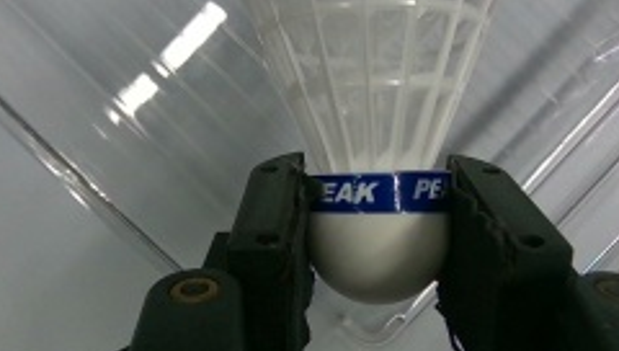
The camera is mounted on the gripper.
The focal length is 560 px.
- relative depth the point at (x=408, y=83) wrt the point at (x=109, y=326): -8.0 centimeters.
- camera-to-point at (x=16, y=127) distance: 17.0 centimeters.
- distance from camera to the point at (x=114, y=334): 16.7 centimeters.
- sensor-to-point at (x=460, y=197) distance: 9.2 centimeters.
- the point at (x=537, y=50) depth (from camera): 16.6 centimeters.
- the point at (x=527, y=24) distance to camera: 16.6 centimeters.
